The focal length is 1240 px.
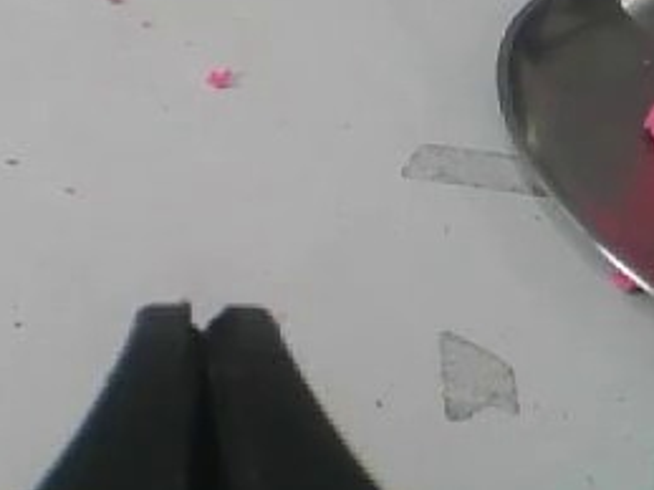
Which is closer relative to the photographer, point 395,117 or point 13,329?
point 13,329

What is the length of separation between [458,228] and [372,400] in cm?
7.8

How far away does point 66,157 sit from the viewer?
39.5 centimetres

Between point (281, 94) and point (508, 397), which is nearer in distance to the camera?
point (508, 397)

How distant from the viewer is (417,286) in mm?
382

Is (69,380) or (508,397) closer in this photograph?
(69,380)

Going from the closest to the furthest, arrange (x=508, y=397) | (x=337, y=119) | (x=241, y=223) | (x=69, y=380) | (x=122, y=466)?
1. (x=122, y=466)
2. (x=69, y=380)
3. (x=508, y=397)
4. (x=241, y=223)
5. (x=337, y=119)

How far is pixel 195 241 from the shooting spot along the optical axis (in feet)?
1.241

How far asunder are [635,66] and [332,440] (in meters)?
0.429

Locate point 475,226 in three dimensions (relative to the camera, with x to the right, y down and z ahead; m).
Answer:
(0.047, -0.007, 0.406)

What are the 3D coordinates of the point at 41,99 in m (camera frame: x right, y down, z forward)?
(-0.097, -0.049, 0.414)

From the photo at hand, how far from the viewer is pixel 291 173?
409 mm

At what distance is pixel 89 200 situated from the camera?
1.255ft

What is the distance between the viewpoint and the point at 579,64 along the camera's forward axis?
488 mm

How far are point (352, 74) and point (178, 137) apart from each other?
0.079 meters

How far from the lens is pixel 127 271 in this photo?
36.3 centimetres

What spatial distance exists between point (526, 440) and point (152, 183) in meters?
0.135

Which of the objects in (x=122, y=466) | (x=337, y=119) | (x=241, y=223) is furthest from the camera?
(x=337, y=119)

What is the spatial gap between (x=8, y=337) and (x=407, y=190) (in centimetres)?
14.2

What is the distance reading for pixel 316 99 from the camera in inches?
17.38

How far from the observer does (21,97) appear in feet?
1.357

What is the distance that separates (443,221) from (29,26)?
0.553ft

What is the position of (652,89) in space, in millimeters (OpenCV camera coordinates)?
(123, -60, 485)
